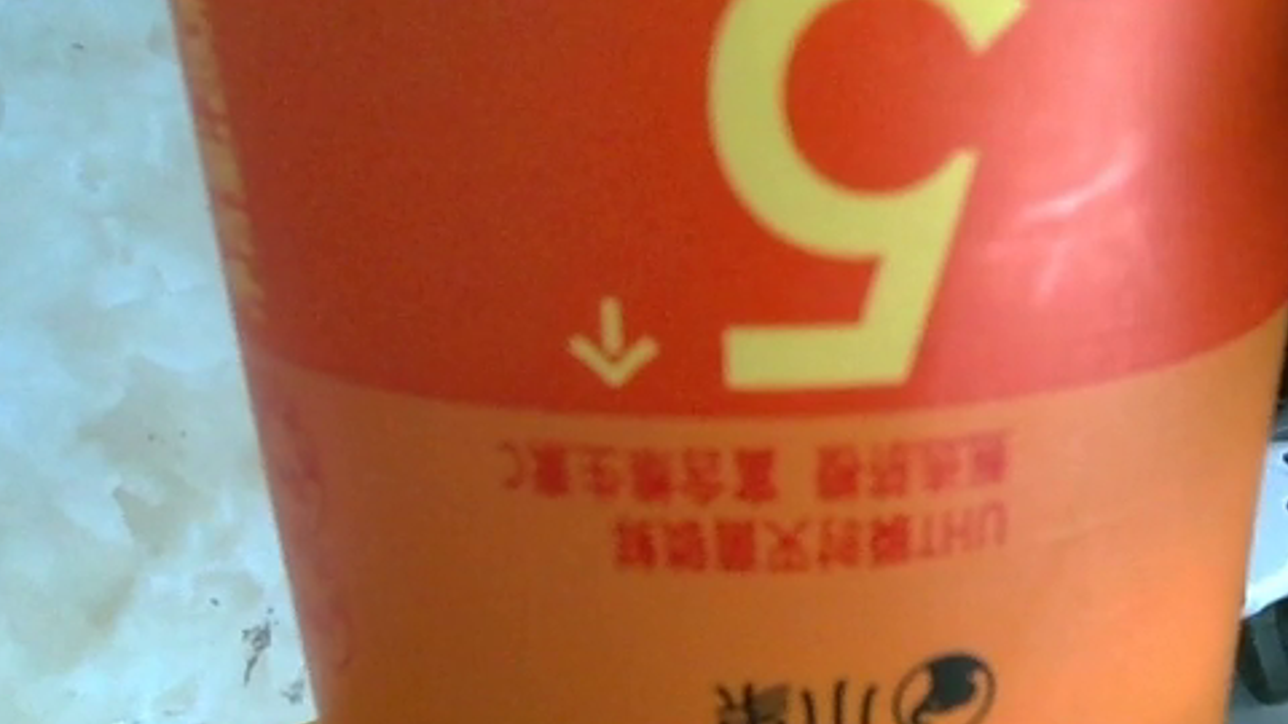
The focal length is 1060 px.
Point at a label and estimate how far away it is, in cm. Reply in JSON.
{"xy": [795, 269], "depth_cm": 3.9}
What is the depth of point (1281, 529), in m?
0.359
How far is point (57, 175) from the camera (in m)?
0.281
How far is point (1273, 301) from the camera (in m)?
0.051
